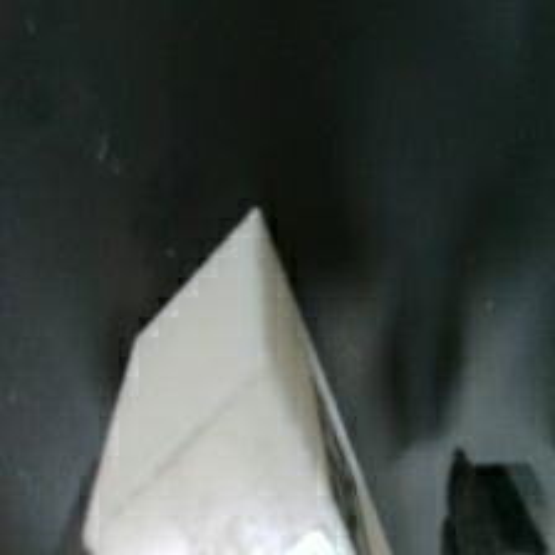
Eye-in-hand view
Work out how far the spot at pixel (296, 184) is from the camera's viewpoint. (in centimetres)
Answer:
Around 7.4 centimetres.
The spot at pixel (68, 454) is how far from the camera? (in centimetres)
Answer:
Looks like 8.4 centimetres.
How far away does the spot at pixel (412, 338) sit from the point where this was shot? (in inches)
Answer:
3.3 inches, roughly.
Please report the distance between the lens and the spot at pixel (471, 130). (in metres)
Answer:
Depth: 0.074 metres.
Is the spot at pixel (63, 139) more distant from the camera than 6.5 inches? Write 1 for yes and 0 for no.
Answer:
0
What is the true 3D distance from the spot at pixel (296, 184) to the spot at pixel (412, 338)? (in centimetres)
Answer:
My estimate is 3.2 centimetres.
